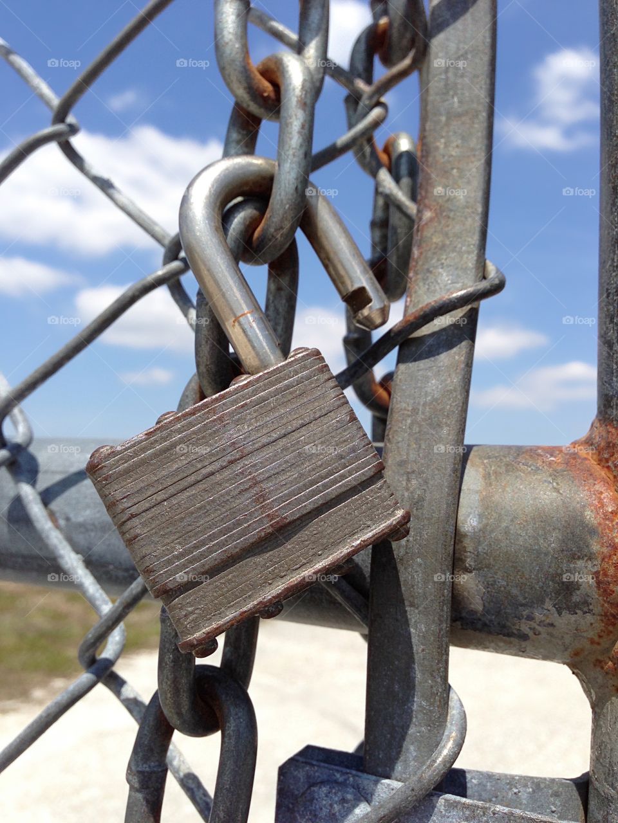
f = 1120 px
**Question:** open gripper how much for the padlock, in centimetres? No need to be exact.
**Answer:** 4 cm

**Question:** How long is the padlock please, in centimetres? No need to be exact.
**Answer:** 8 cm

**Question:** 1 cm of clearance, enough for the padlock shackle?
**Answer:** nope

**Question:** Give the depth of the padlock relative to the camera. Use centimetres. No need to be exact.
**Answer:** 18 cm

